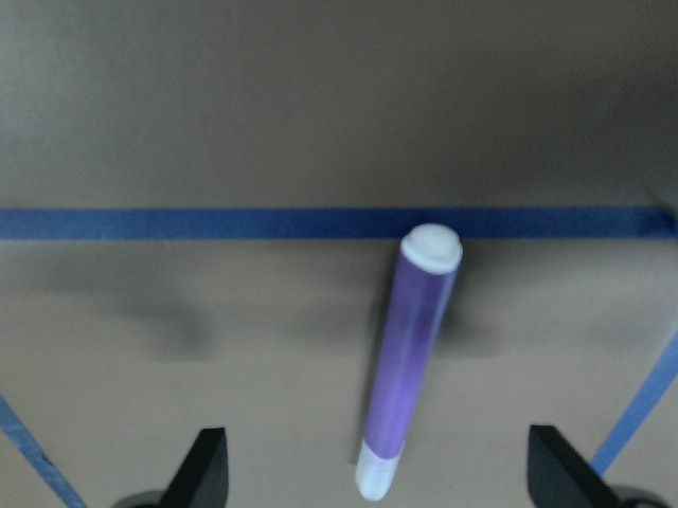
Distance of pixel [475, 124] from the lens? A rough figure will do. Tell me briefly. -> Measured from the camera, pixel [475, 124] is 11 centimeters away.
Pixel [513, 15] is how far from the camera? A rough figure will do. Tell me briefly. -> Pixel [513, 15] lies at roughly 10 centimeters from the camera.
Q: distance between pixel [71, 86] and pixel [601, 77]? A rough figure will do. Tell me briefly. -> The actual distance between pixel [71, 86] and pixel [601, 77] is close to 11 centimeters.
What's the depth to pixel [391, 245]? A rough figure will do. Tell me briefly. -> From where the picture was taken, pixel [391, 245] is about 13 centimeters away.
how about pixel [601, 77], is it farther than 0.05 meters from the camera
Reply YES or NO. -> YES
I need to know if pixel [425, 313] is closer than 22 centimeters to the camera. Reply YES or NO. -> YES
